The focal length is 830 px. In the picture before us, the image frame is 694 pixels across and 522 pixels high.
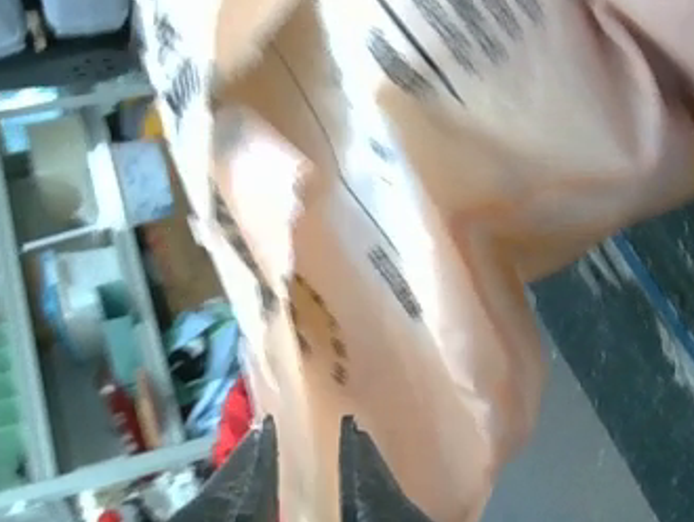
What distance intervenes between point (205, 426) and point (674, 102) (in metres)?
2.167

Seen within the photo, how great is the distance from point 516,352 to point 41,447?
231.6 centimetres

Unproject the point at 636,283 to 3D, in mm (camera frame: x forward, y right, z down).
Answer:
(259, 91, 7)

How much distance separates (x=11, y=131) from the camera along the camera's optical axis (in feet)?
9.665

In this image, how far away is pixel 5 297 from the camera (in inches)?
101.34

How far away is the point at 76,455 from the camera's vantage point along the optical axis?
2.382 m

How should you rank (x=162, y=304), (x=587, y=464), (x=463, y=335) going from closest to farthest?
(x=463, y=335)
(x=587, y=464)
(x=162, y=304)

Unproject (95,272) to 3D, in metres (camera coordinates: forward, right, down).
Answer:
(2.481, -0.755, 0.038)

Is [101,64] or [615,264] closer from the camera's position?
[615,264]

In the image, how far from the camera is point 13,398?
2433 mm

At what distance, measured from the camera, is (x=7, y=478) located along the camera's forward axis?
231.0cm

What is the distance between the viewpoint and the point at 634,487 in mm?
283

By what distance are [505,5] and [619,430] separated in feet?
0.605

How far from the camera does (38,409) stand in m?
2.333

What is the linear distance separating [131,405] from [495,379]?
2309 millimetres

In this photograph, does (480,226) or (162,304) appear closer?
(480,226)

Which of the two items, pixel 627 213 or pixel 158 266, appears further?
pixel 158 266

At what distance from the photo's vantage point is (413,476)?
18.1 centimetres

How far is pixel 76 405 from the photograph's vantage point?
247.1 centimetres

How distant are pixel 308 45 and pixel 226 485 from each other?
116 mm

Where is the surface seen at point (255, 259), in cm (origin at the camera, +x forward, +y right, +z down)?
(20.6, -2.3, 0.0)

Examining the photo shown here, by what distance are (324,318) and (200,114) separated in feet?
0.204

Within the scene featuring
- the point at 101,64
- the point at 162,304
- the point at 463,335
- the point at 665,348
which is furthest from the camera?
the point at 162,304
